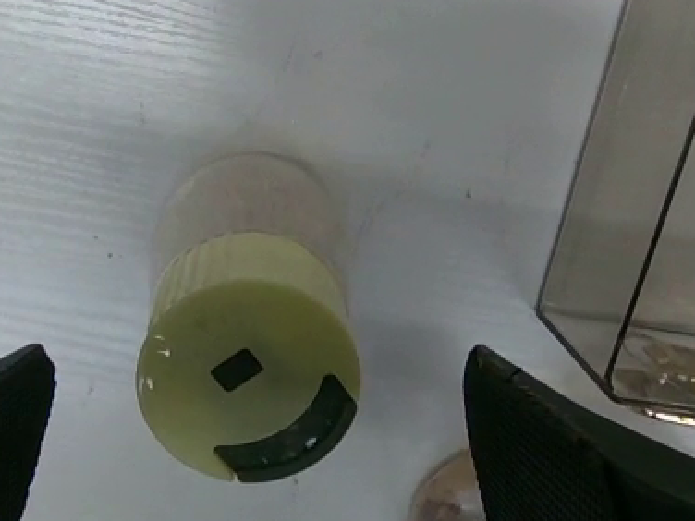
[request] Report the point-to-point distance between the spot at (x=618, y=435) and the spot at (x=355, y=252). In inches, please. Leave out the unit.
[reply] 6.3
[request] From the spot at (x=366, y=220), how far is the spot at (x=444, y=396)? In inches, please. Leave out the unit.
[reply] 2.9
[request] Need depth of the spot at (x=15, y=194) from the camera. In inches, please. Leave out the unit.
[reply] 9.1
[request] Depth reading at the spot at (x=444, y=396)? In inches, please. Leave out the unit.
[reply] 10.8
